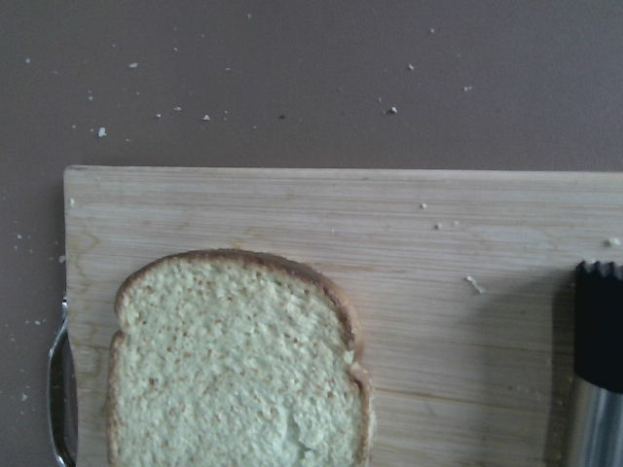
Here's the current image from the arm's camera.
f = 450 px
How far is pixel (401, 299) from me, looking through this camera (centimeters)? Looks like 17.4 cm.
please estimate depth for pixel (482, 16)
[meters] It's about 0.177 m away.
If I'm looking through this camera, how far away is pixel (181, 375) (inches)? Its depth is about 7.1 in.
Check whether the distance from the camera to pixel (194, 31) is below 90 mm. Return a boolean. false
